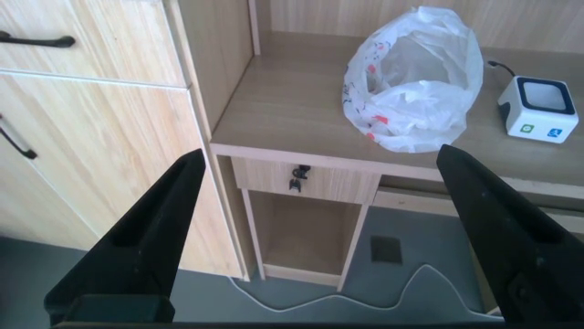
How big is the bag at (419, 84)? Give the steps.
Physical size ≈ 26.2 cm
Endpoints: (371, 35), (464, 129)
Apparent size = √((464 - 371)² + (129 - 35)²) = 132 px
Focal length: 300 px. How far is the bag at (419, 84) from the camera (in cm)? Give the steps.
Distance from the camera = focal length · physical size / apparent size = 300 · 26.2 / 132 = 59.5 cm
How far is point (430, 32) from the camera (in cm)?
62.1
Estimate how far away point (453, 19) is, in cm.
59.7
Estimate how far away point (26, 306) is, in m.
0.973
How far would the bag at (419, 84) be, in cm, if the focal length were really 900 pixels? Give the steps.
Distance from the camera = focal length · physical size / apparent size = 900 · 26.2 / 132 = 178.6 cm
